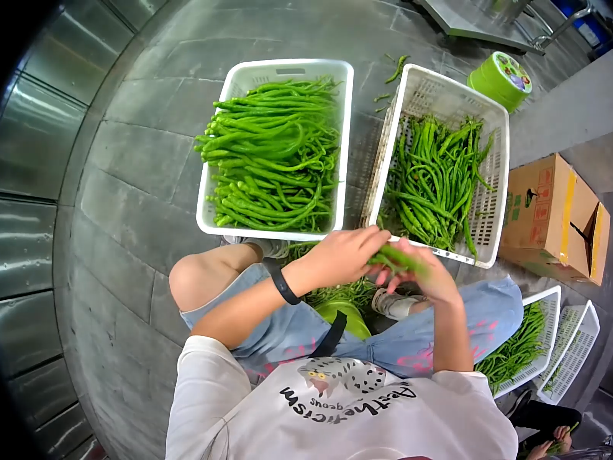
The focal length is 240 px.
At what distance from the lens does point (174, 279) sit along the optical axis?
1.228 ft

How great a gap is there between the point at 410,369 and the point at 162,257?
3.417 feet

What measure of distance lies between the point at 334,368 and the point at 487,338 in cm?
35.6

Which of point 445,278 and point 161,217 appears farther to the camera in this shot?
point 161,217

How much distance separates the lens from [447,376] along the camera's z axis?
10.60 inches

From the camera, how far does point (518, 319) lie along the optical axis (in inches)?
13.81

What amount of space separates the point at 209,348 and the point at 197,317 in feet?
0.343

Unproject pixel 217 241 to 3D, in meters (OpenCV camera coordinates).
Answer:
(-0.351, 0.045, 0.880)

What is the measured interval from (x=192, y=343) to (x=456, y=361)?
42.1 centimetres

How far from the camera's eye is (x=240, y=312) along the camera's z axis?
342 mm

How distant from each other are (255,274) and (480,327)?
0.501 meters

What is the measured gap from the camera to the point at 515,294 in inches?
15.11

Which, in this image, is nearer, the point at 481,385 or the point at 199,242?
the point at 481,385

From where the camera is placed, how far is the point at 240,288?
39.2 centimetres

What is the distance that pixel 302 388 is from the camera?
26.3 centimetres

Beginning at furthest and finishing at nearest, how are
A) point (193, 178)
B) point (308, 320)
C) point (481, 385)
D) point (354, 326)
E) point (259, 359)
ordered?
point (193, 178), point (354, 326), point (308, 320), point (259, 359), point (481, 385)

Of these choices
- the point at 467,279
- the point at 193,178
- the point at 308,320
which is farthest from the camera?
the point at 193,178

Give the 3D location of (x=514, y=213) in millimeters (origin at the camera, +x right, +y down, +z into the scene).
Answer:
(665, -60, 537)

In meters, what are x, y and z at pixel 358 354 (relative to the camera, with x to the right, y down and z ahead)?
(0.103, 0.262, 0.437)

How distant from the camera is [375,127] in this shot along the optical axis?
0.820m

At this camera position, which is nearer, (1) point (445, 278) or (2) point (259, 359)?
(1) point (445, 278)

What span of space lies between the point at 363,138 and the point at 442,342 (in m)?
0.743

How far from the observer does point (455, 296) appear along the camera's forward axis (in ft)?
0.904
